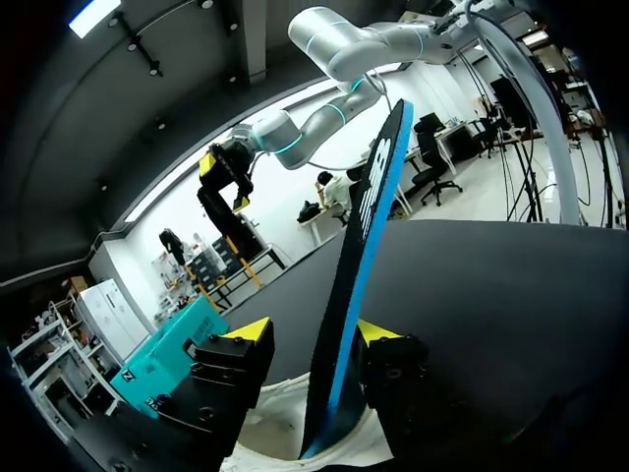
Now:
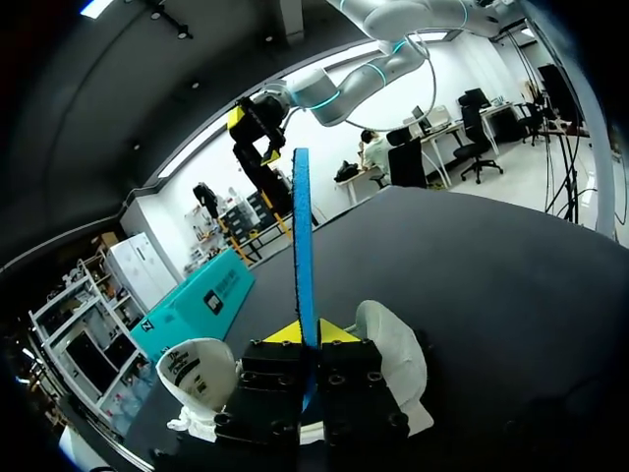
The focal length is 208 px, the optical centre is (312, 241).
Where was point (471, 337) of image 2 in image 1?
[457, 346]
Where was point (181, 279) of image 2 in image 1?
[152, 329]
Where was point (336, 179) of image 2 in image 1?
[299, 220]
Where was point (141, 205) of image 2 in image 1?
[108, 249]
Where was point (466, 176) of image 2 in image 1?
[426, 200]
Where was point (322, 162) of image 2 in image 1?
[285, 204]
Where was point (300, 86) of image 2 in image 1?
[265, 130]
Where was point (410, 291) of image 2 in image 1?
[389, 318]
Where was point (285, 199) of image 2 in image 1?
[250, 243]
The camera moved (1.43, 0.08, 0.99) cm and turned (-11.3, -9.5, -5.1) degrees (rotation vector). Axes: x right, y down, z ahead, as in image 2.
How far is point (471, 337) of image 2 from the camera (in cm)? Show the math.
Match in image 1: (457, 346)
Lens distortion: too large to triangulate
Depth: about 14.5 cm
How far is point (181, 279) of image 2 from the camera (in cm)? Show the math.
Match in image 1: (152, 329)
Lens distortion: too large to triangulate
Depth: about 289.3 cm
